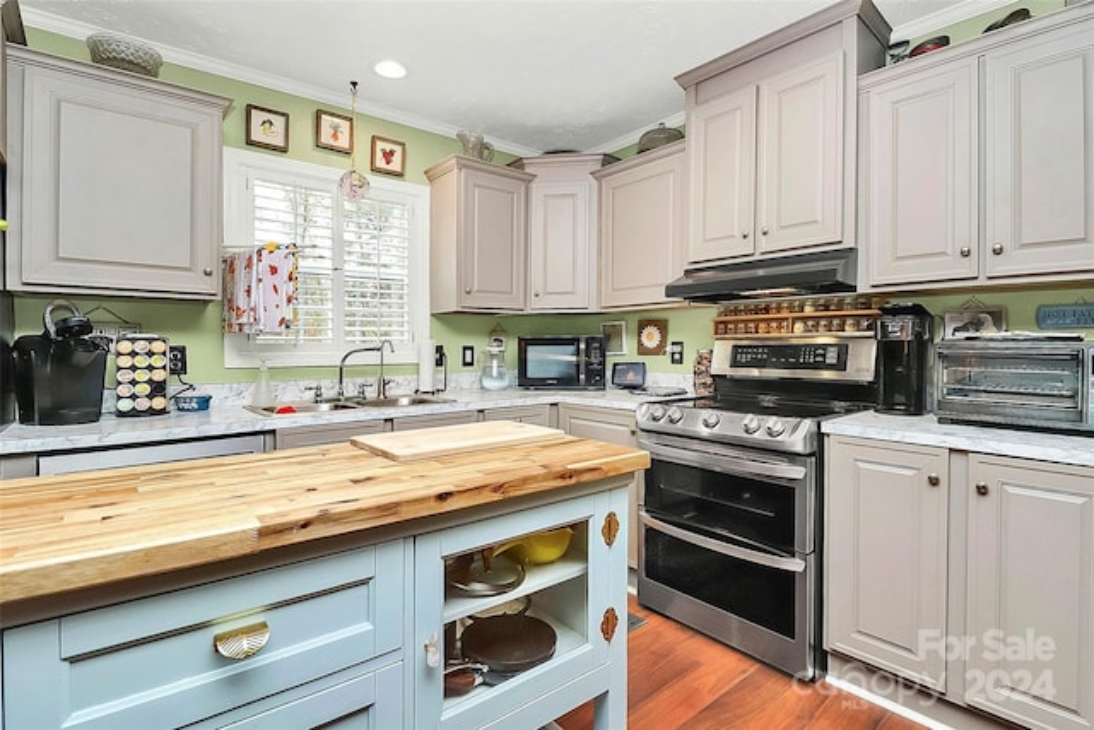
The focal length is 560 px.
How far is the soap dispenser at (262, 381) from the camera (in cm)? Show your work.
Endpoints: (262, 358), (262, 409)
True span ≈ 25.8 cm
Apparent span = 409 - 358 = 51 px
Depth = focal length · true span / apparent span = 560 · 25.8 / 51 = 283.3 cm
